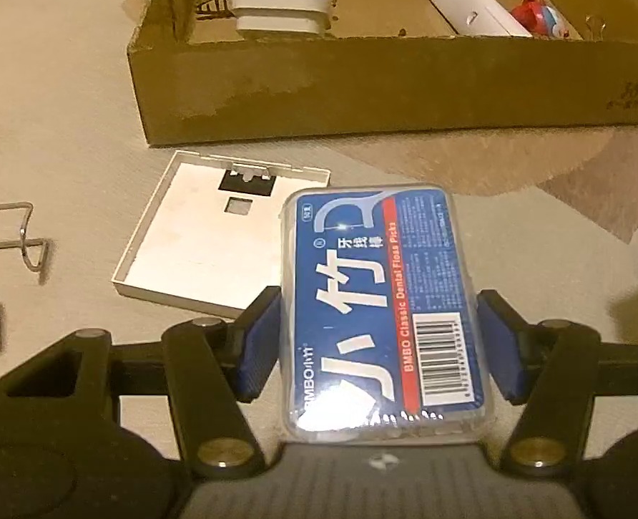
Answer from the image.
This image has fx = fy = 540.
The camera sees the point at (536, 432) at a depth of 2.6 inches.
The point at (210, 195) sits 10.6 inches from the camera.
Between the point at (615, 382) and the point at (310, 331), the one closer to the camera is the point at (615, 382).
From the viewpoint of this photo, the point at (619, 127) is 12.1 inches away.
